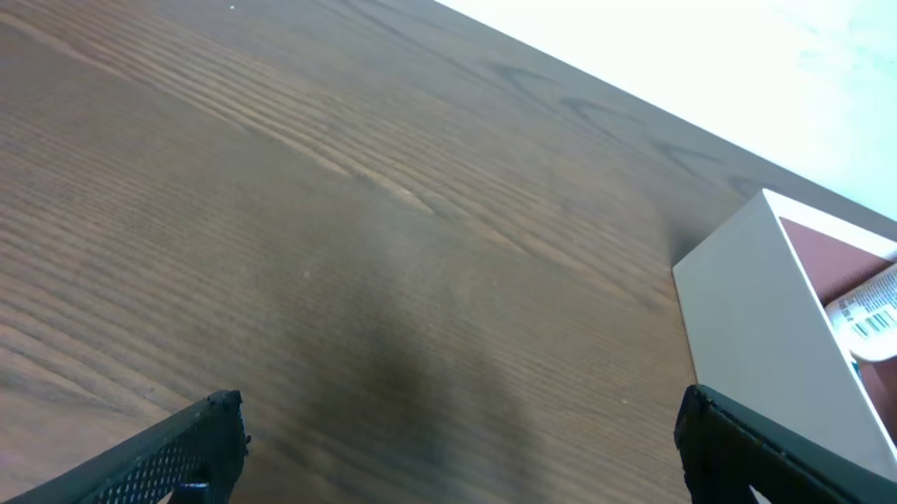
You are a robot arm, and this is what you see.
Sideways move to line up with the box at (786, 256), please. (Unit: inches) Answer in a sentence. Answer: For the fingers to line up with the box at (786, 256), the hand should shift 7.6 inches right.
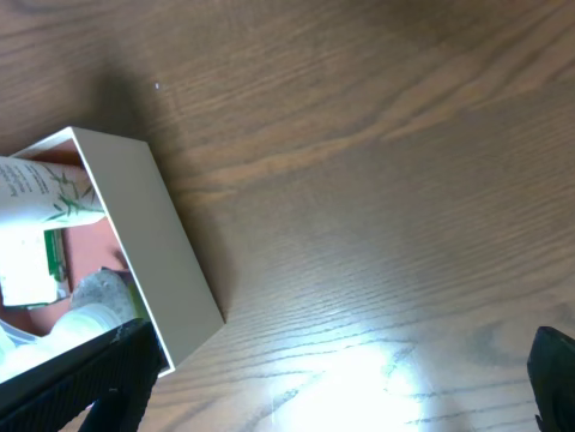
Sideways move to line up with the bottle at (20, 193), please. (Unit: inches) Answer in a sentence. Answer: For the fingers to line up with the bottle at (20, 193), the hand should shift 8.3 inches left.
